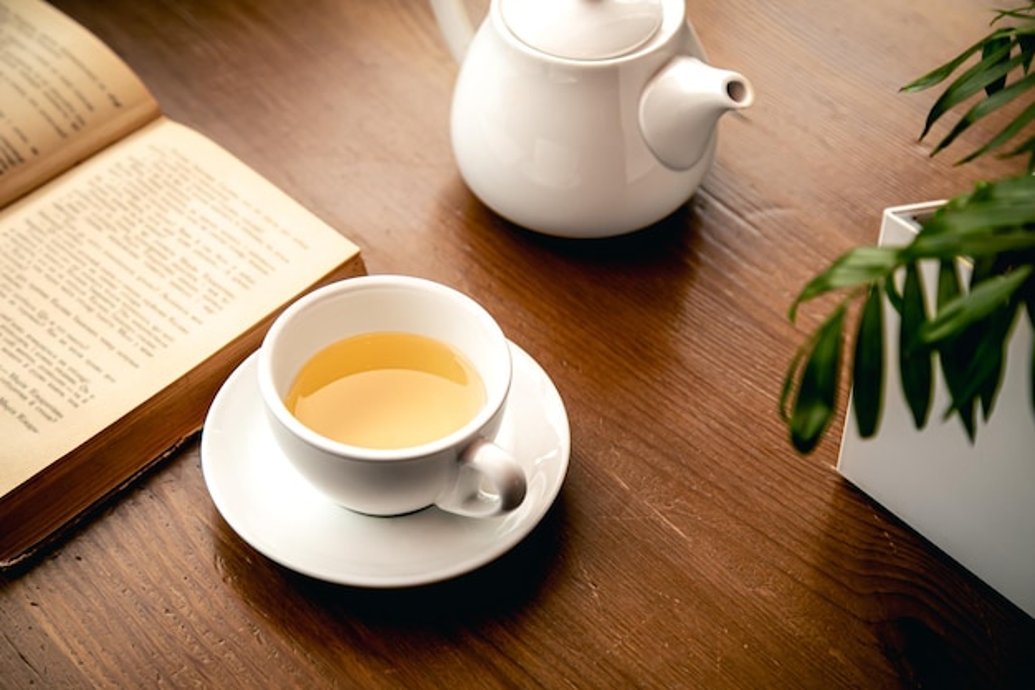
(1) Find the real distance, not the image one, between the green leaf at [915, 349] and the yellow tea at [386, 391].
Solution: approx. 24.5 cm
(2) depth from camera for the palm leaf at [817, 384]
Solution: approx. 54.2 cm
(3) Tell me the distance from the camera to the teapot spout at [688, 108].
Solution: approx. 73.8 cm
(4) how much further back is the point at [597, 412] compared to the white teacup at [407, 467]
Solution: approx. 10.2 cm
